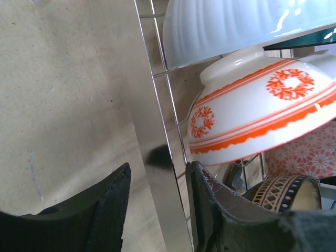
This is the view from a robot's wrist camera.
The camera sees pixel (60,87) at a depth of 157 millimetres.
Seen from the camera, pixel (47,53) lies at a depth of 150 millimetres.
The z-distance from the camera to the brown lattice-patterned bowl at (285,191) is 177 millimetres.
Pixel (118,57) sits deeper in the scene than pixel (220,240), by 127 millimetres.
